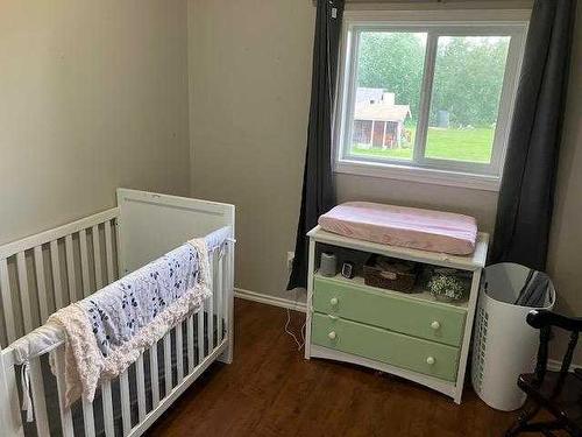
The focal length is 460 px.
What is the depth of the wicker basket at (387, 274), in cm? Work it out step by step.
Edge pixels: (363, 268), (417, 279)
Actual span ≈ 26.9 cm
Span in the image = √((417 − 363)² + (279 − 268)²) = 55 px
Depth = focal length × actual span ÷ span in the image = 460 × 26.9 ÷ 55 = 225.0 cm
